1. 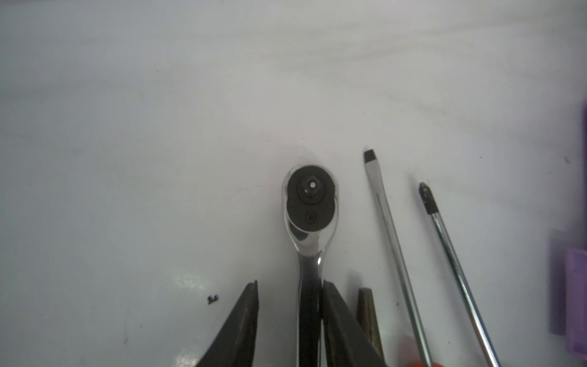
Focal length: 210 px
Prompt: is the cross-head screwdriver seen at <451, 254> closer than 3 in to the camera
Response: no

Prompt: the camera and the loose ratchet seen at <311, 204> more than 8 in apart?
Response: no

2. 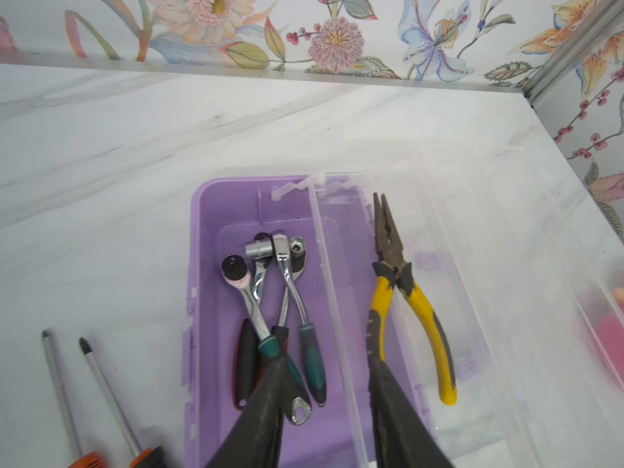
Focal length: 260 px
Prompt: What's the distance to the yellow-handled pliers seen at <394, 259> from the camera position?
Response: That's 8 in.

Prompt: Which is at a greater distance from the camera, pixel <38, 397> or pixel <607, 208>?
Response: Probably pixel <607, 208>.

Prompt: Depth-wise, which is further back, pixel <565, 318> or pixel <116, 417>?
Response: The farther one is pixel <565, 318>.

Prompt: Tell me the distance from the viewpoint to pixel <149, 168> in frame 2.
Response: Roughly 12 in.

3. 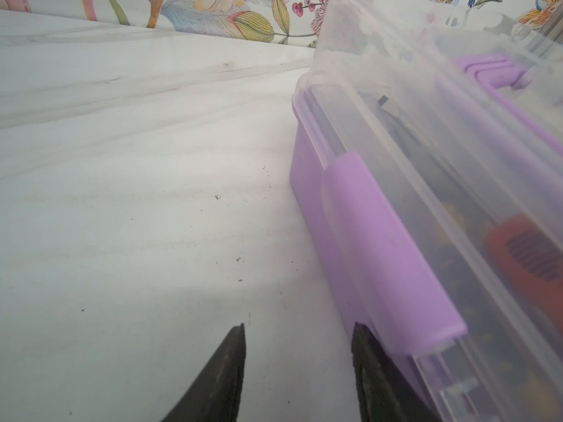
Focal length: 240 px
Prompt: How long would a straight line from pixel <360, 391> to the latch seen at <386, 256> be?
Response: I get 2 in.

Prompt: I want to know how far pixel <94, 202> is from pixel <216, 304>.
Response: 4 in

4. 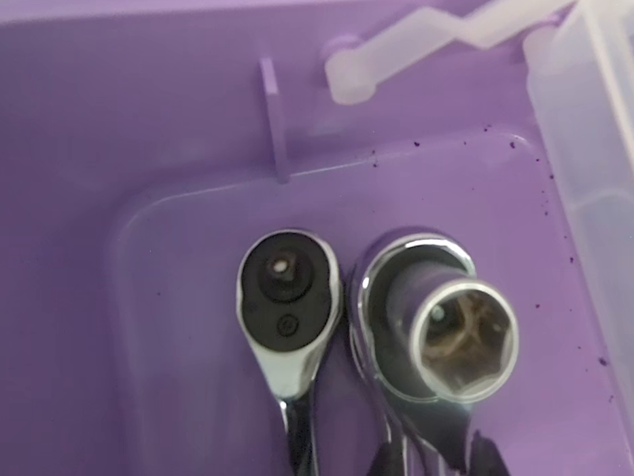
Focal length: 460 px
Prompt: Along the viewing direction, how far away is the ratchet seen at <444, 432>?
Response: About 4 in.

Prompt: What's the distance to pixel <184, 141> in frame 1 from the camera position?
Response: 4 in.

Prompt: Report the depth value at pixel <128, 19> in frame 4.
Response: Depth: 3 in.

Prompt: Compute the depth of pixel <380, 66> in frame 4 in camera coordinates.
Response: That's 3 in.

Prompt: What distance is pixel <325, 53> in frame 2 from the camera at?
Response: I'd say 17 in.

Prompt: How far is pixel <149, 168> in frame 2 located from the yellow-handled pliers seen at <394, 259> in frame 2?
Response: Close to 11 in.

